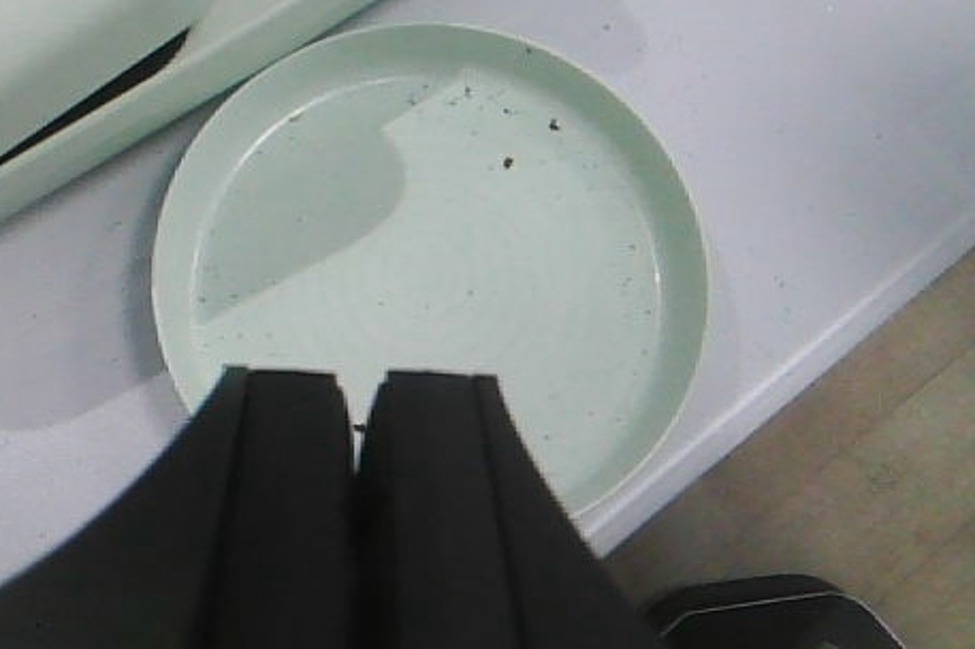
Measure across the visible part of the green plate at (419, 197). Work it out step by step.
Actual span: about 18.3 cm
Edges: (176, 174), (705, 318)
Span in pixels = sqrt((705 - 176)^2 + (318 - 174)^2) = 548 px
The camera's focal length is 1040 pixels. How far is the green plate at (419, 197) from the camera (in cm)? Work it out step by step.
Depth = focal length * actual span / span in pixels = 1040 * 18.3 / 548 = 34.7 cm
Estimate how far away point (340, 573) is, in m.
0.082
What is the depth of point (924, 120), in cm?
39.2
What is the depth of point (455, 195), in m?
0.373
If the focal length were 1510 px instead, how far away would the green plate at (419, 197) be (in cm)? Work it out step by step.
Depth = focal length * actual span / span in pixels = 1510 * 18.3 / 548 = 50.4 cm
